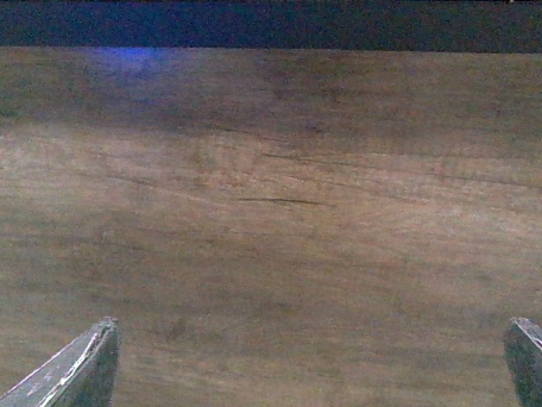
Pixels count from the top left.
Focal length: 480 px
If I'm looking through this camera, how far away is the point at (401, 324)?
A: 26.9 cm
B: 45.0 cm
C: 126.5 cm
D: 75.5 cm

B

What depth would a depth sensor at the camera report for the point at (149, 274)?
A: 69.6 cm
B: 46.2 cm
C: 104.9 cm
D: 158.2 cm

B

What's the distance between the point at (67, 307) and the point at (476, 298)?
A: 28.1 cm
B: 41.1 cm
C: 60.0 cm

B

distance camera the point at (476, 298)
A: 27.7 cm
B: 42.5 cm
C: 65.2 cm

B

